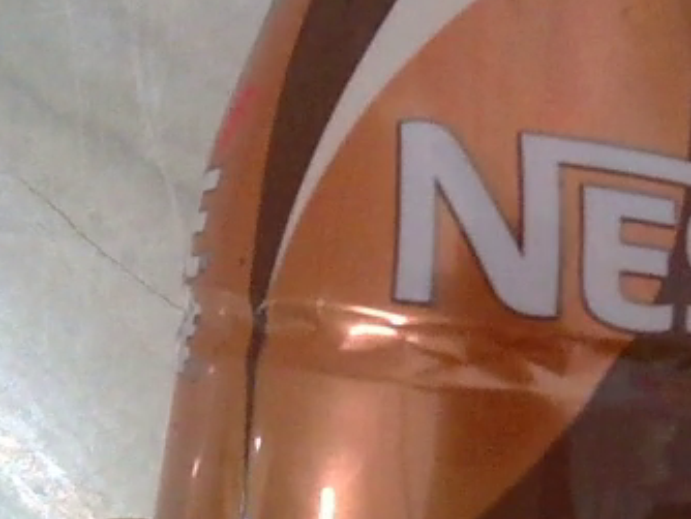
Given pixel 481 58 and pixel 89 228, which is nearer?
pixel 481 58

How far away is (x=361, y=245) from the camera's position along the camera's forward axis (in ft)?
0.21

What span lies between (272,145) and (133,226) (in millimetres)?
52

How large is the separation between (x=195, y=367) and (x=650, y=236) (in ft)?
0.14

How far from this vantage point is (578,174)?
0.209 ft

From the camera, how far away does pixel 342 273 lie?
6.5 cm

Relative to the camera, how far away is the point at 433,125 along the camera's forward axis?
65mm

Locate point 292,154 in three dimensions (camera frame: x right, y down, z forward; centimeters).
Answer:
(-0.4, -0.9, 7.0)

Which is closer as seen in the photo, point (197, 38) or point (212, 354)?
point (212, 354)

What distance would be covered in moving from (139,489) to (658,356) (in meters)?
0.08

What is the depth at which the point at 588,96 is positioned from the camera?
0.07m

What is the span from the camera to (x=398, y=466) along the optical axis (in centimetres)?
6.2

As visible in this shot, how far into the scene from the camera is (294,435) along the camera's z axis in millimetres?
65

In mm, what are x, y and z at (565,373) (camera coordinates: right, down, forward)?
(17, 9, 62)

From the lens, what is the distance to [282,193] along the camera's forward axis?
2.73 inches

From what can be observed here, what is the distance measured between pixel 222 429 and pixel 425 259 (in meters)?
0.02

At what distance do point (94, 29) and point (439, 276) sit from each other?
74 mm

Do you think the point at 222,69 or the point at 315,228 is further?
the point at 222,69

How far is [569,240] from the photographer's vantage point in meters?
0.06

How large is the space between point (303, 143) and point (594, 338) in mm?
29

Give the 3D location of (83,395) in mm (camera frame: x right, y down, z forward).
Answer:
(-37, 19, 121)
